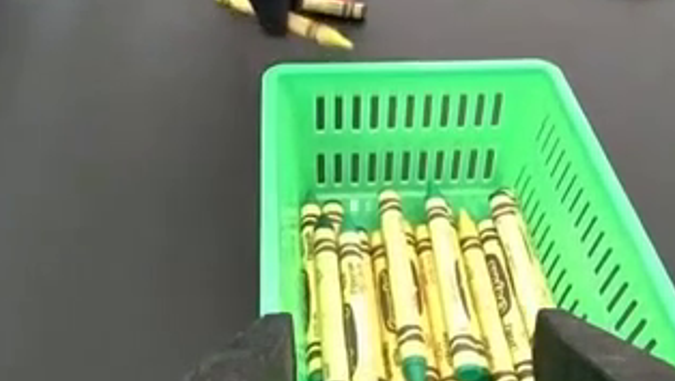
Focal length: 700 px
- nearest to cam (pixel <162, 248>|pixel <211, 46>): pixel <162, 248>
- depth reading for pixel <72, 276>: 266 millimetres
- pixel <265, 216> z-depth: 212 millimetres
- estimated depth of pixel <138, 156>: 318 millimetres
- measured depth of pixel <252, 227>: 286 millimetres
